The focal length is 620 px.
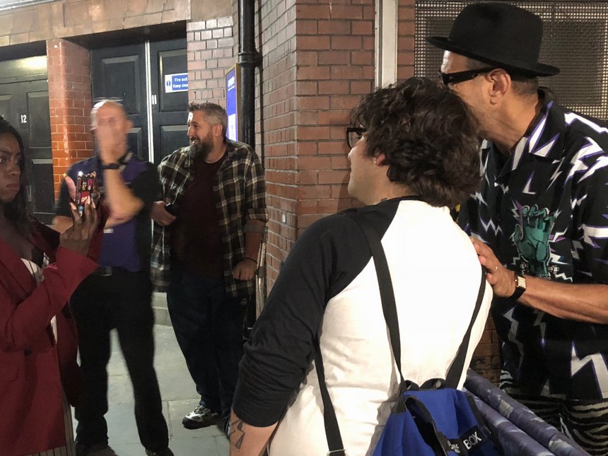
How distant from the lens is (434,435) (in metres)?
1.16

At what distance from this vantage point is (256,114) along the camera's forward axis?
504 cm

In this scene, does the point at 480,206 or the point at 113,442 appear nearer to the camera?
the point at 480,206

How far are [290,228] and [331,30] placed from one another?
48.2 inches

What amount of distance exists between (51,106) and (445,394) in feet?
21.6

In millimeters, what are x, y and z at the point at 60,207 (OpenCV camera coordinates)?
(-1249, -105, 3119)

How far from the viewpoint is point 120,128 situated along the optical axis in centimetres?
320

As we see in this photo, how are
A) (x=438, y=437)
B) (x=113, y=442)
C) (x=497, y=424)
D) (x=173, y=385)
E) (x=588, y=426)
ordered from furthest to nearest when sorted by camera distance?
(x=173, y=385), (x=113, y=442), (x=588, y=426), (x=497, y=424), (x=438, y=437)

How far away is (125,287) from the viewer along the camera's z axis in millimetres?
3316

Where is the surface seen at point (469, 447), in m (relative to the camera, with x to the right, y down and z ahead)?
(0.33, 0.44, 1.22)

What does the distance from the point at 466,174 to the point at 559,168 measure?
22.8 inches

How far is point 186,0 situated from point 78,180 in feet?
13.3

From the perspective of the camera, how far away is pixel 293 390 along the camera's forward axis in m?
1.31

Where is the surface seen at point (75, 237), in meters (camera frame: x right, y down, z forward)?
(-0.69, 0.03, 1.83)

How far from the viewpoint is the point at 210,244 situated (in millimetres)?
3857

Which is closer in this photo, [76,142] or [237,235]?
[237,235]

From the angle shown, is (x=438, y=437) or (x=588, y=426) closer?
(x=438, y=437)

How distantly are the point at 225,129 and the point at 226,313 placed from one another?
3.95 feet

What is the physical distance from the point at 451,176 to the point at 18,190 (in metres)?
1.44

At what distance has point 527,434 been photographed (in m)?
1.43

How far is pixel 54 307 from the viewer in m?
1.77

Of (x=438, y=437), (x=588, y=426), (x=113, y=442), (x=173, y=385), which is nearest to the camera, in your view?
(x=438, y=437)

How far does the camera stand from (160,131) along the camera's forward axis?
6612 mm
